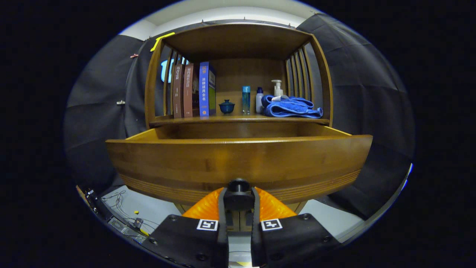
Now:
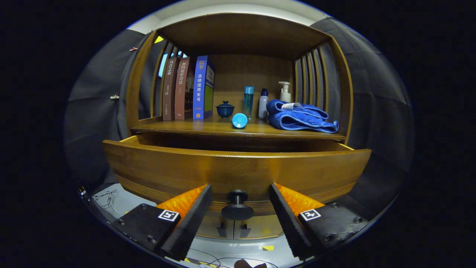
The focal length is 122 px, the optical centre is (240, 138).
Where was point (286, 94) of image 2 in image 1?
[278, 90]
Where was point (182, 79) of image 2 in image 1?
[188, 82]
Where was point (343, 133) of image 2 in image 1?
[327, 117]
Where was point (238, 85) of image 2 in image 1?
[237, 86]
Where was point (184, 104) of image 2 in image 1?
[192, 103]
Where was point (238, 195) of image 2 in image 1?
moved
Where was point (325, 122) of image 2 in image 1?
[311, 109]
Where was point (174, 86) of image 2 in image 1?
[182, 89]
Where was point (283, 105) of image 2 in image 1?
[273, 98]
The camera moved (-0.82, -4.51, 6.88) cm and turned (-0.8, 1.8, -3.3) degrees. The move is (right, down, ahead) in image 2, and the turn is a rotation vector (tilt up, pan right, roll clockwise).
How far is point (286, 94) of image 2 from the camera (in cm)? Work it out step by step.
Same point in image 1: (278, 90)
Lens distortion: too large to triangulate
Depth ≈ 42.1 cm
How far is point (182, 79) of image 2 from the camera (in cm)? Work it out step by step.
Same point in image 1: (188, 82)
Lens distortion: too large to triangulate
Depth ≈ 33.1 cm
